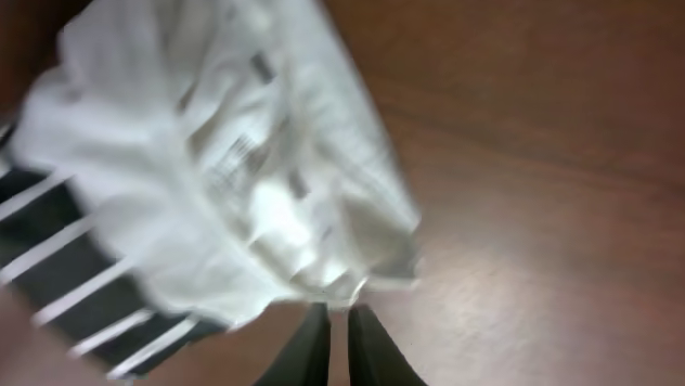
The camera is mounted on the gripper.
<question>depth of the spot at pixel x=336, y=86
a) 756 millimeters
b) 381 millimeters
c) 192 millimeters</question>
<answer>c) 192 millimeters</answer>
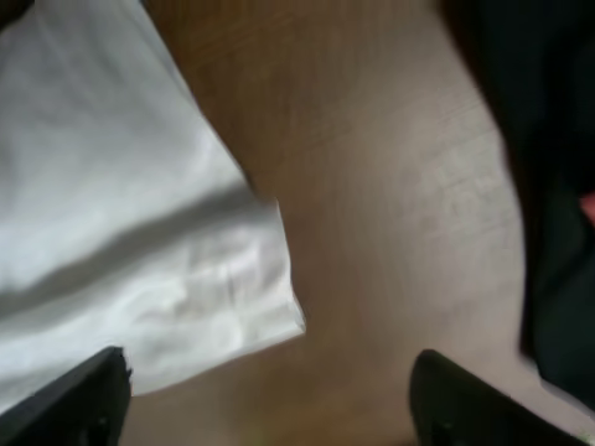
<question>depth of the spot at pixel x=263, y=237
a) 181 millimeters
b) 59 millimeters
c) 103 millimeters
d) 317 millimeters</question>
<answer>a) 181 millimeters</answer>
